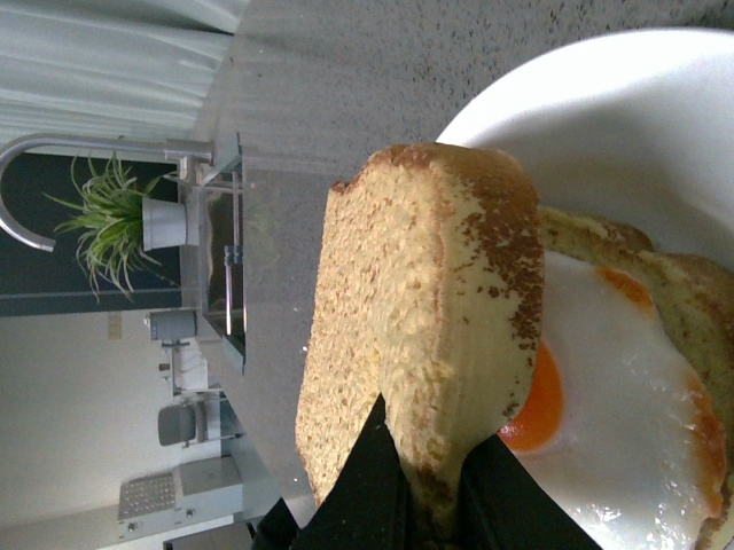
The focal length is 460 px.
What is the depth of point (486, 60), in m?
0.19
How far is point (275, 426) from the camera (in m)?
0.58
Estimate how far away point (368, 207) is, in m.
0.12
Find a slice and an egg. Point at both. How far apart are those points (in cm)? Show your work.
Slice: at (423, 332), depth ≈ 7.1 cm
Egg: at (609, 401), depth ≈ 11.2 cm
Offset across the image ≈ 5.5 cm
Depth offset = 11.2 - 7.1 = 4.1 cm
Distance = √(offset across the image² + depth offset²) = √(5.5² + 4.1²) = 6.9 cm
